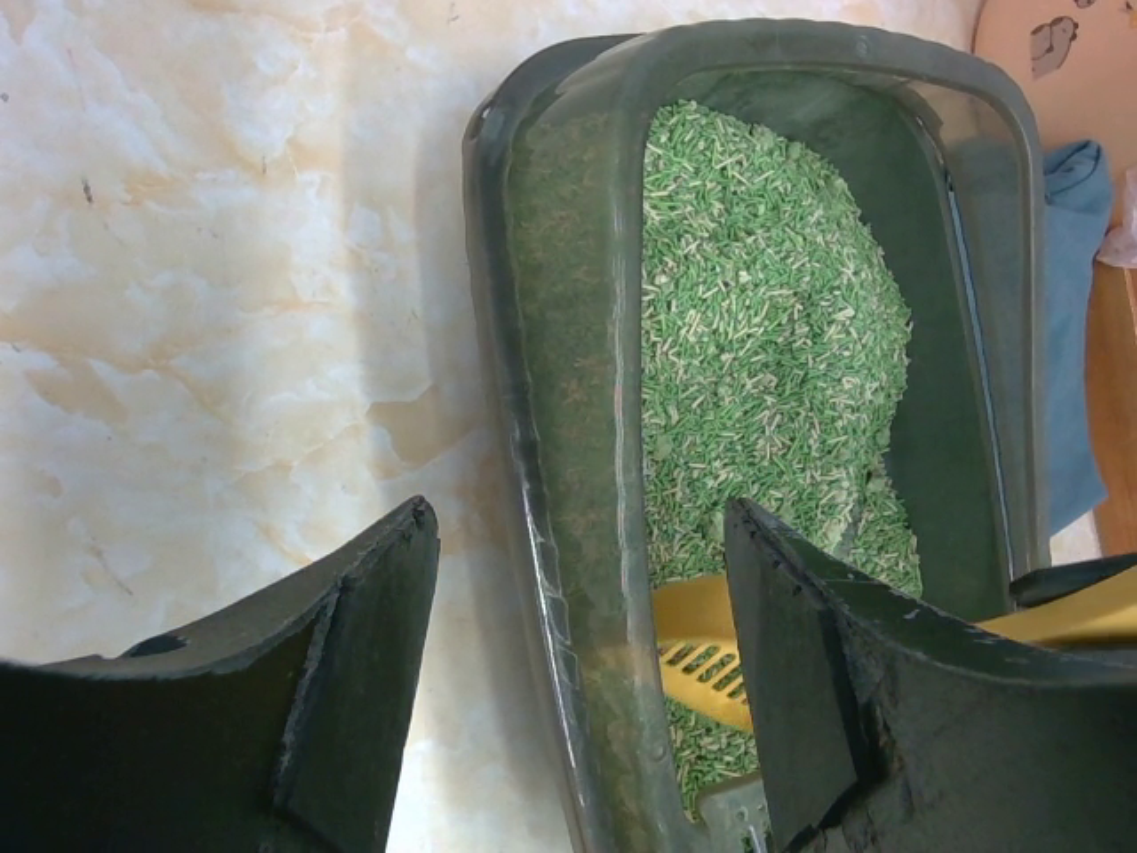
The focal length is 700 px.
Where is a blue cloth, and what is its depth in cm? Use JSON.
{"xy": [1079, 191], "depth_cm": 39.9}
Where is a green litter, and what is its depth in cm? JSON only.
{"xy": [775, 311], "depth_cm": 31.7}
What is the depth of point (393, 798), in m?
0.117
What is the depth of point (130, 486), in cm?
22.8
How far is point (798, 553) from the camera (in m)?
0.112
